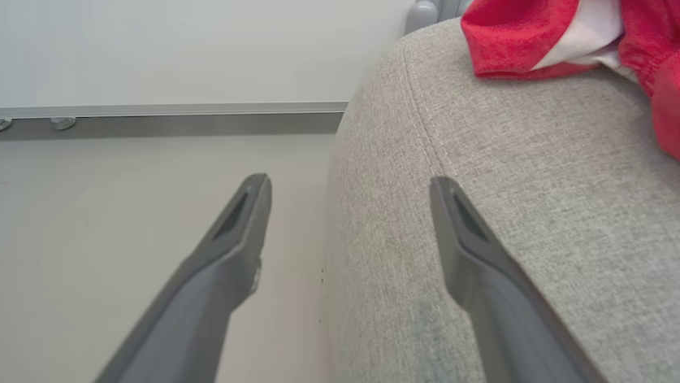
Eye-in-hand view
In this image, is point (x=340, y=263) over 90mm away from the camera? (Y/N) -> Y.
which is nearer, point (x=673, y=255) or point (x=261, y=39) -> Point (x=673, y=255).
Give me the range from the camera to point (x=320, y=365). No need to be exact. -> 431mm.
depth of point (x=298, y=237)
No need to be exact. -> 530mm.
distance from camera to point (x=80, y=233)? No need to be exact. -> 520mm.
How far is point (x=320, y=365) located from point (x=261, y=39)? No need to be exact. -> 402mm.
